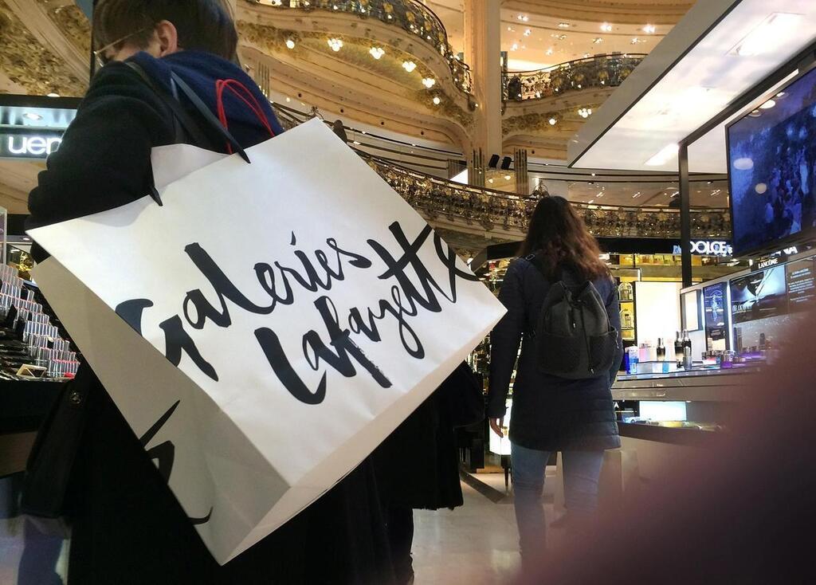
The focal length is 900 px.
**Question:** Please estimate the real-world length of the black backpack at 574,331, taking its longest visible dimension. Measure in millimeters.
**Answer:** 415

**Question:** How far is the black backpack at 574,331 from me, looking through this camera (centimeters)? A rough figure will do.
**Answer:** 281

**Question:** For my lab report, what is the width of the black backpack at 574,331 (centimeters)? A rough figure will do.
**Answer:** 24

